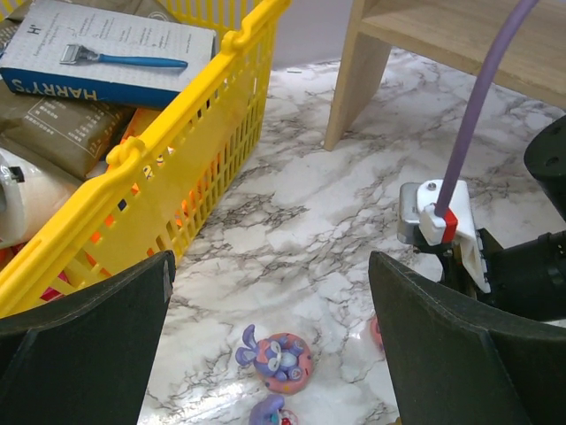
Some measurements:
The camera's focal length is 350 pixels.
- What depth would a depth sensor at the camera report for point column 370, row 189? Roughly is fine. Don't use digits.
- fifty-three centimetres
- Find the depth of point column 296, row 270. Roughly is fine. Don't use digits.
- forty-five centimetres
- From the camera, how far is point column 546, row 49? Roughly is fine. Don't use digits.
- thirty-seven centimetres
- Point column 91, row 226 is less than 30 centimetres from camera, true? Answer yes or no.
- yes
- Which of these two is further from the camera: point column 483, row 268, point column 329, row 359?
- point column 329, row 359
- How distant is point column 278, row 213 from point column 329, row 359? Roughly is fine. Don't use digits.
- twenty-one centimetres
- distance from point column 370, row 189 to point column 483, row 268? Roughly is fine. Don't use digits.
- thirty centimetres
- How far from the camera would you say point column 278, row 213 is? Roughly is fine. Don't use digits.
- fifty centimetres
